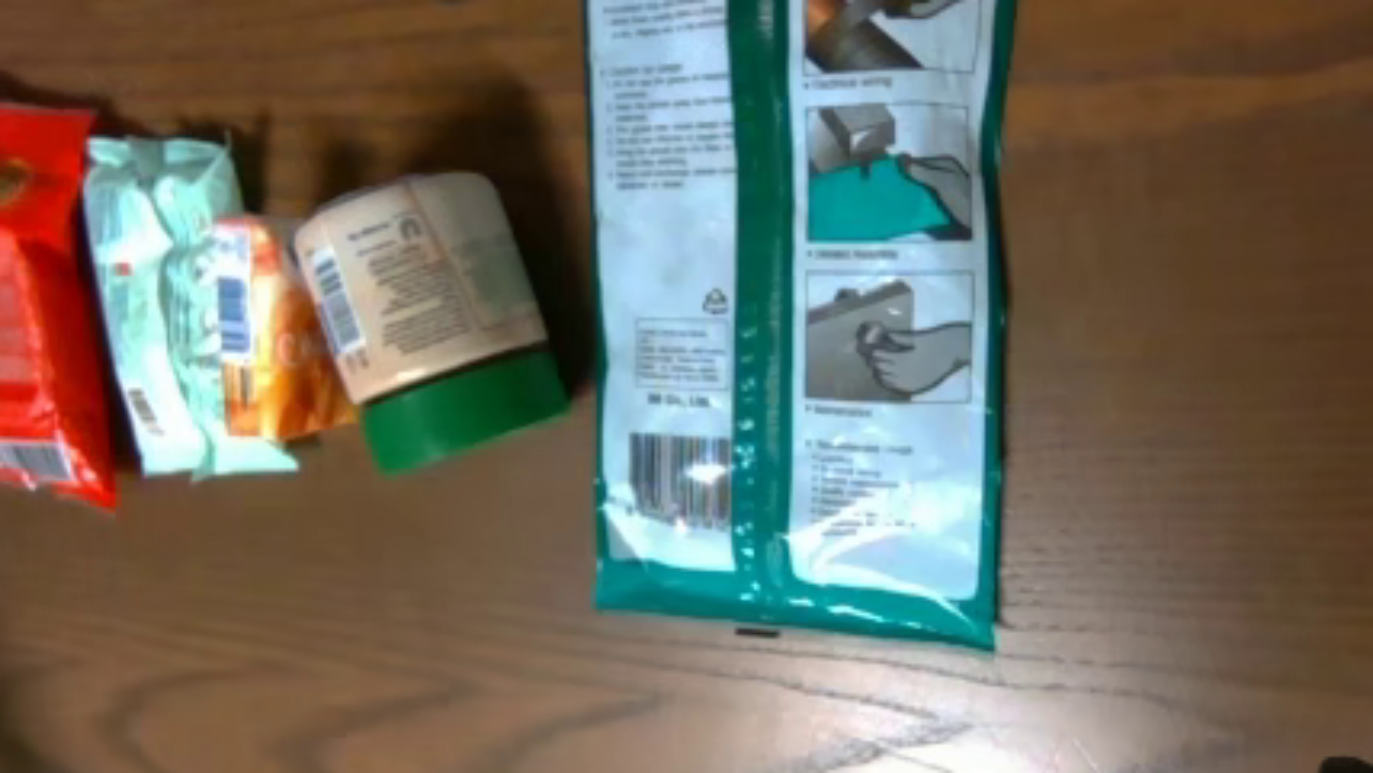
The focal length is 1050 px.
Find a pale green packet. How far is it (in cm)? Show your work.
Pixel: (162, 184)
Endpoints: (148, 140), (217, 473)
Size in pixels = sqrt((217 - 148)^2 + (473 - 140)^2) = 340 px
True size ≈ 12.7 cm
Distance = focal length * true size / size in pixels = 1050 * 12.7 / 340 = 39.2 cm
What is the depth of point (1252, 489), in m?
0.303
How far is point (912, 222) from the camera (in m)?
0.300
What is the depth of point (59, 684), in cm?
49.4
